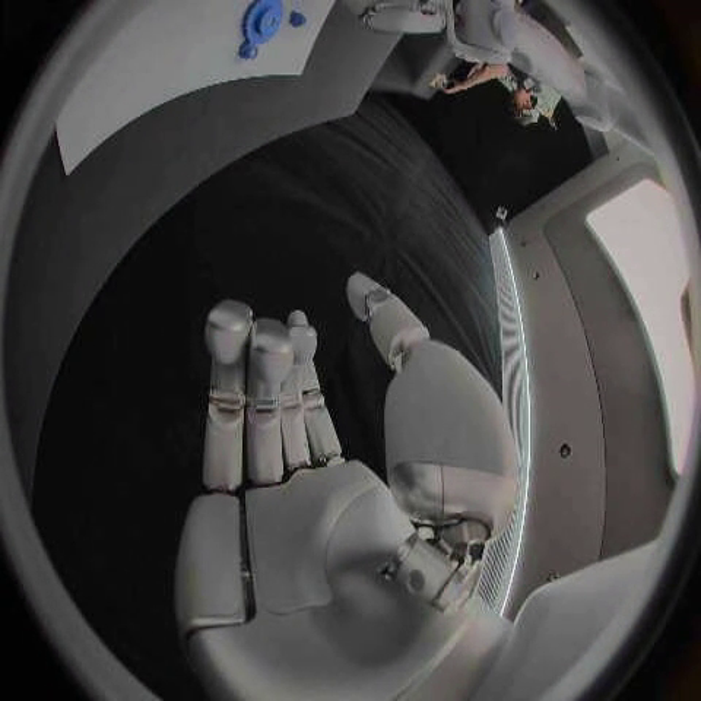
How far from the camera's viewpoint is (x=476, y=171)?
79.44 inches

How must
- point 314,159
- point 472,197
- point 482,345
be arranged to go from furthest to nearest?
point 472,197
point 482,345
point 314,159

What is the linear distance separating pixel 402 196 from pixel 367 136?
0.554 m

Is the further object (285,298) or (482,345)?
(482,345)

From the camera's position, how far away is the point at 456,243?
1413 mm

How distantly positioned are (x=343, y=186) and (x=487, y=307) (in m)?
1.405

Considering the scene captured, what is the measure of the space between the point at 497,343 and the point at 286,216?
1.691 m

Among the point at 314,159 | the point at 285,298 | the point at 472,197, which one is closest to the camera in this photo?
the point at 285,298

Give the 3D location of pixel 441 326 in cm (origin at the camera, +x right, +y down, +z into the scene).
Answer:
(50.4, -9.8, 95.2)

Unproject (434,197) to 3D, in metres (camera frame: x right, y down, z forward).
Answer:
(0.800, -1.090, 1.458)

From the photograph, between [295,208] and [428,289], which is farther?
[428,289]

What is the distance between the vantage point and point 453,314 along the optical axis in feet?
3.460

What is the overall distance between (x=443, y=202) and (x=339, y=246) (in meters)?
1.505

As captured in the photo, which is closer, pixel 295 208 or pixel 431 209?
pixel 295 208

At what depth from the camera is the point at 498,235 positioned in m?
2.301

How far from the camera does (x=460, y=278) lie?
126.3 cm

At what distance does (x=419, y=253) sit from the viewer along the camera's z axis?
40.71 inches

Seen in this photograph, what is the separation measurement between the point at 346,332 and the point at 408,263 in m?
0.535

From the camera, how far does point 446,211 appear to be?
1.526 metres

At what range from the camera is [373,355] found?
2.192 ft

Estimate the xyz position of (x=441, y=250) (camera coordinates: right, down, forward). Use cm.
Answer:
(67.3, -55.5, 121.0)

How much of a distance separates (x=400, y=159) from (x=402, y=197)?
0.549m

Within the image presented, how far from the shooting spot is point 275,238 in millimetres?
597
